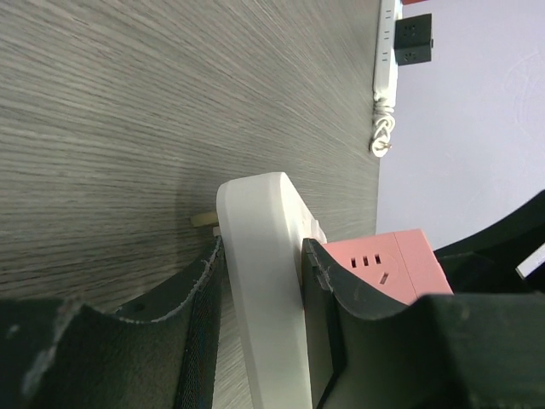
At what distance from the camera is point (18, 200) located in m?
0.094

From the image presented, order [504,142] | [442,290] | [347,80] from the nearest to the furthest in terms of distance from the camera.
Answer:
[442,290], [347,80], [504,142]

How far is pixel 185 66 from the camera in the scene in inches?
6.05

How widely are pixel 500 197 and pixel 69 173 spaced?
29.49 inches

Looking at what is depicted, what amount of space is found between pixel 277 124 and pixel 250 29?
6.7 cm

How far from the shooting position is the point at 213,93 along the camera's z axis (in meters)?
0.174

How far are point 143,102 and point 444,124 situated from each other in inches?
28.01

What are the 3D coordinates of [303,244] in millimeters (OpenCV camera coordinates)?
(13, 16, 138)

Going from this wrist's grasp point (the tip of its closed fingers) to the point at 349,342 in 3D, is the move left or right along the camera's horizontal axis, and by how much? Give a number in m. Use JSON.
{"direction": "right", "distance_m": 0.018}

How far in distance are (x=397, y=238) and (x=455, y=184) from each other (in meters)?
0.591

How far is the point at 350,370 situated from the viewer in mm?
64

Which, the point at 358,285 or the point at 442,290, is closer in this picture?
the point at 358,285

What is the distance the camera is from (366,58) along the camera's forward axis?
20.81 inches

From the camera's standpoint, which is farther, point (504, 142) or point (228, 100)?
point (504, 142)

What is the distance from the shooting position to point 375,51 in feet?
1.950

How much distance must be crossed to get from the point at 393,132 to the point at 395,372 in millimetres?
760

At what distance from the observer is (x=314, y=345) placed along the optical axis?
103 millimetres

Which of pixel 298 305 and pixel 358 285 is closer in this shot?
pixel 358 285

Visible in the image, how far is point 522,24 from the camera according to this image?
64.5 cm

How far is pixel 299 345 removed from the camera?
0.445ft

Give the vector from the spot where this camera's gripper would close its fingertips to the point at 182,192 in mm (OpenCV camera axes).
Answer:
(-39, -25, 8)

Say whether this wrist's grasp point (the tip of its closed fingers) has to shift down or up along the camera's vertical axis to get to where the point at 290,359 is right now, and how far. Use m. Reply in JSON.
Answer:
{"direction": "down", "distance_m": 0.044}

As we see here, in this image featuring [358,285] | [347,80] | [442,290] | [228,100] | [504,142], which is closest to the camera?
[358,285]

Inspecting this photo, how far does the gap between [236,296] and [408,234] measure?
0.342 ft

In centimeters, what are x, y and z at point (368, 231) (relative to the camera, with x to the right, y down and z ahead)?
(17.9, 4.7, 63.1)

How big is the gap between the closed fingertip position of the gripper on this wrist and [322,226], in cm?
21.9

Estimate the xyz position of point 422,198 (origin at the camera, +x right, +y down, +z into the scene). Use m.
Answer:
(0.319, -0.018, 0.711)
